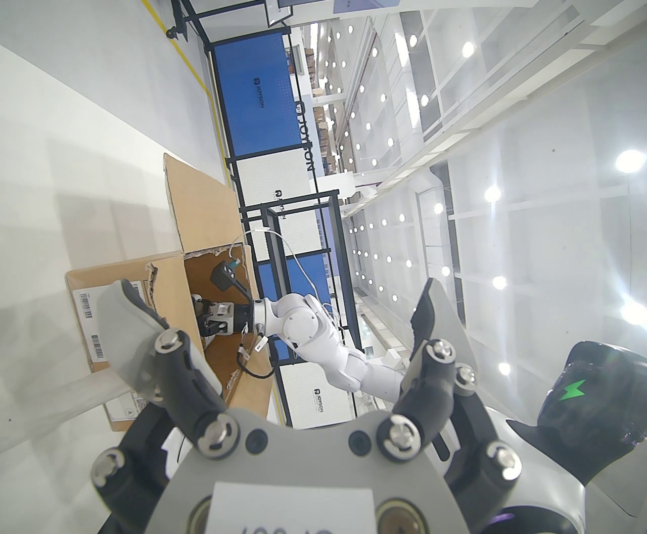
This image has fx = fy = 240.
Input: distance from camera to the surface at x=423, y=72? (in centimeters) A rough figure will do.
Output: about 434cm
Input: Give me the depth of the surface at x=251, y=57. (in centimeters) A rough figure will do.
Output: about 309cm
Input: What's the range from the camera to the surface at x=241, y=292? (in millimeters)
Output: about 451mm
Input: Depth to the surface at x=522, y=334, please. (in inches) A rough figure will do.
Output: about 158in
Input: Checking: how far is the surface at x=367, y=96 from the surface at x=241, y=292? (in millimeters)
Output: about 7199mm
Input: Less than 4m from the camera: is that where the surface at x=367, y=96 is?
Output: no
